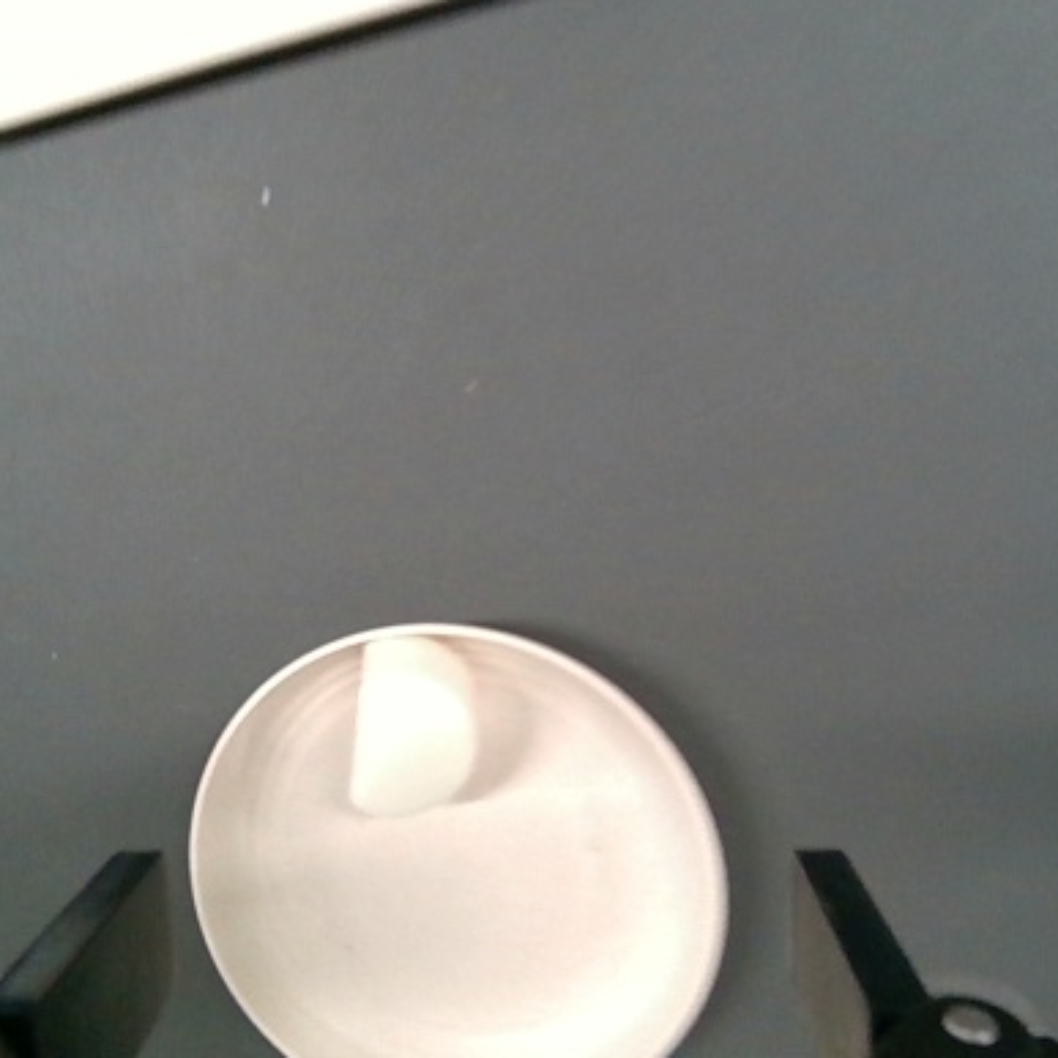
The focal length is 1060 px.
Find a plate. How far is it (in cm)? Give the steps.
Position in the image: (487, 960)
Endpoints: (192, 878), (725, 878)
Span in pixels = 725 - 192 = 533 px
Physical span ≈ 20.1 cm
Distance from the camera = focal length · physical span / span in pixels = 1060 · 20.1 / 533 = 40.0 cm
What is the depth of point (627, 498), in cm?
37.9
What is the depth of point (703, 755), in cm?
39.0
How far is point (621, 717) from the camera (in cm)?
37.3
